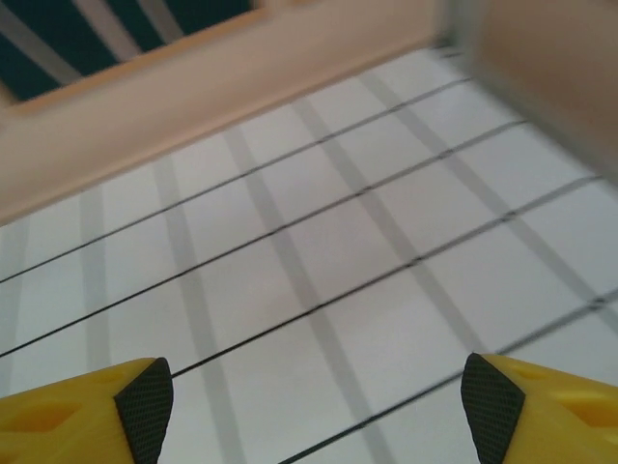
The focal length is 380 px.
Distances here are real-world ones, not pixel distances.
the point at <368, 138> → the point at <351, 343> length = 0.25 m
nearest to cam (the point at <210, 84>|the point at <432, 365>) = the point at <432, 365>
distance between the point at <310, 357> and the point at <534, 417> = 0.26 m
the point at <351, 343> or the point at <368, 138> nearer camera = the point at <351, 343>
the point at <534, 417> observed depth = 0.06 m
the point at <17, 292> compared to the point at <310, 357>, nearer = the point at <310, 357>
the point at <432, 365> ↔ the point at <17, 292> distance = 0.44 m
